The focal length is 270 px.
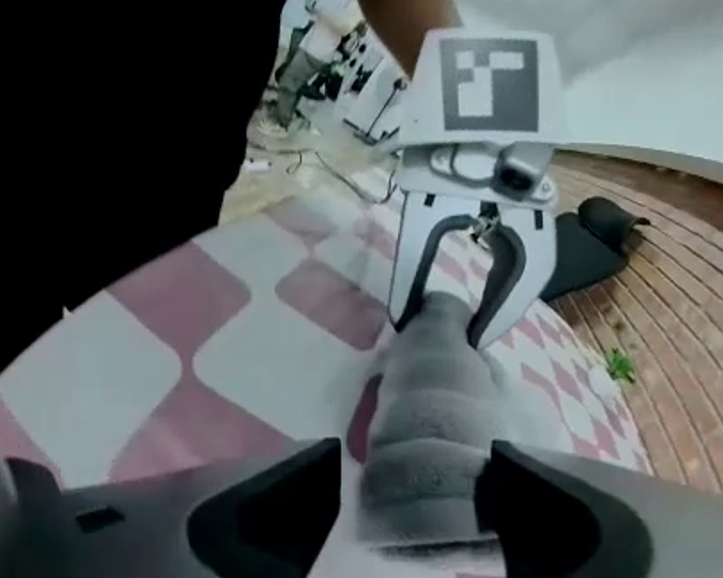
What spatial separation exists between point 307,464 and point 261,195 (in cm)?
183.0

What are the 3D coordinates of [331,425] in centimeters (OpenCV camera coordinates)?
(-1.9, 7.3, 13.7)

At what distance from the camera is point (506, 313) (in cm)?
16.0

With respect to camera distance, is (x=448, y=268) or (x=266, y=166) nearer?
(x=448, y=268)

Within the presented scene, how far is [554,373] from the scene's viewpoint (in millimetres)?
320

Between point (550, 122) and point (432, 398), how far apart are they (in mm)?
152

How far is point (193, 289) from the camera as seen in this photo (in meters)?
0.16

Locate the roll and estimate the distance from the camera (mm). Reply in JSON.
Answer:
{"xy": [436, 398], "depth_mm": 109}

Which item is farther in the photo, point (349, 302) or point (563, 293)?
point (563, 293)

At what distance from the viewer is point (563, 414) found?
25.6 centimetres

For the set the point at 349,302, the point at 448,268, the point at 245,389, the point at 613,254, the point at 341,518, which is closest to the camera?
the point at 341,518

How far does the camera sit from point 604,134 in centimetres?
105.7

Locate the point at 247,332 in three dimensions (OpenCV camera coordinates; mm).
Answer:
(-67, 24, 155)

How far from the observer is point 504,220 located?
152 mm

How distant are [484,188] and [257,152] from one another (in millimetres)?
2317

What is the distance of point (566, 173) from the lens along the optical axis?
60.15 inches

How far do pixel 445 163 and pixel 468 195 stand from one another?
2.5 centimetres

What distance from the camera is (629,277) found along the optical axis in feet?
2.07
